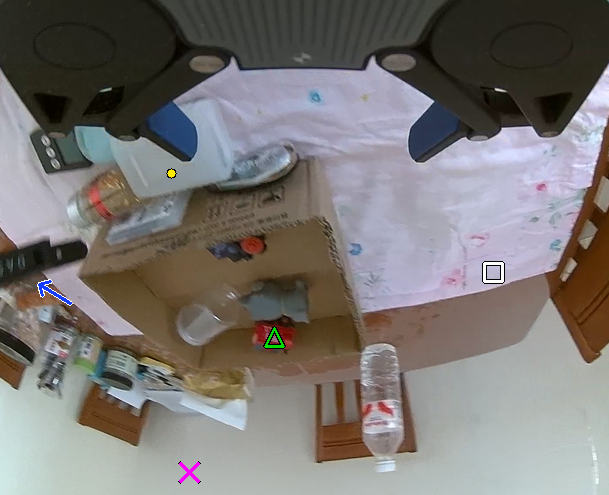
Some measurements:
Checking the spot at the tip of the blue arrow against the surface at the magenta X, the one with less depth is the spot at the tip of the blue arrow.
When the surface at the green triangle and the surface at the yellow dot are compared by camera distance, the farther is the surface at the green triangle.
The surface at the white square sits 14.8 in from the camera.
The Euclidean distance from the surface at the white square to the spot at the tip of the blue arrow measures 26.2 in.
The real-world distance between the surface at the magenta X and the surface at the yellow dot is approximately 58.9 in.
